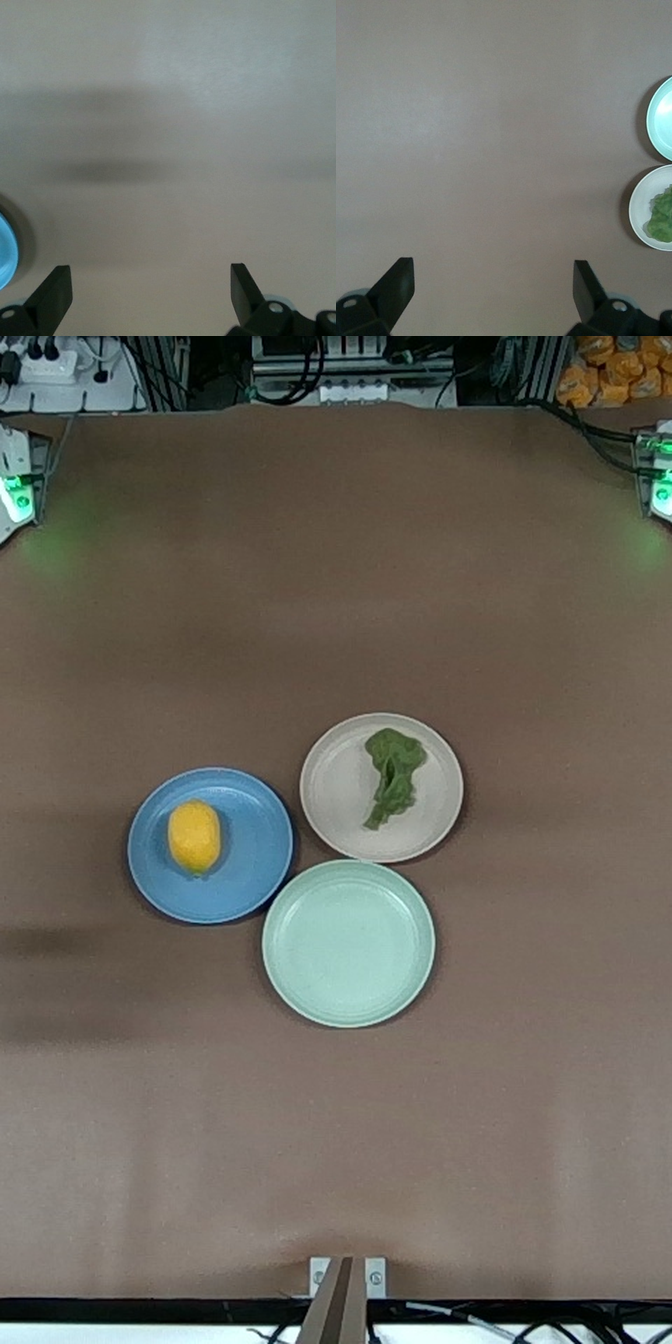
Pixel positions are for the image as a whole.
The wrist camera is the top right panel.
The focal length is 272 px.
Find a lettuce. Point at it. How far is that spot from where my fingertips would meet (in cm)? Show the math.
Where the fingertips would meet: pixel (493, 273), depth ≈ 16.4 cm
Lettuce: pixel (665, 214), depth ≈ 58.4 cm
Ahead = object depth - fingertip depth = 58.4 - 16.4 = 42.0 cm
Right of the fingertips ≈ 34.5 cm
Down from the fingertips ≈ 3.2 cm
Total distance = √(ahead² + right² + down²) = √(42.0² + 34.5² + 3.2²) = 54.4 cm
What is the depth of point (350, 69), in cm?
58.2
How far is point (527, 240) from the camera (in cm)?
63.1
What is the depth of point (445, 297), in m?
0.650
